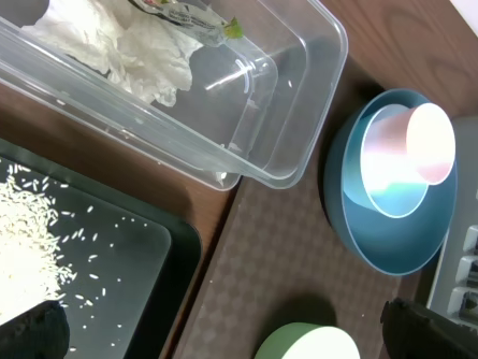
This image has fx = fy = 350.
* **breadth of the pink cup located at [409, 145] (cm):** 9.0
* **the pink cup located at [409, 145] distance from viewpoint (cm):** 31.0
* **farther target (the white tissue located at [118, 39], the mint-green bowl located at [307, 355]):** mint-green bowl
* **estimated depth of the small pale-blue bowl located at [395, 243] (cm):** 41.3
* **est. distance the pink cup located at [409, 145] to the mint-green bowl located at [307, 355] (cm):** 23.8
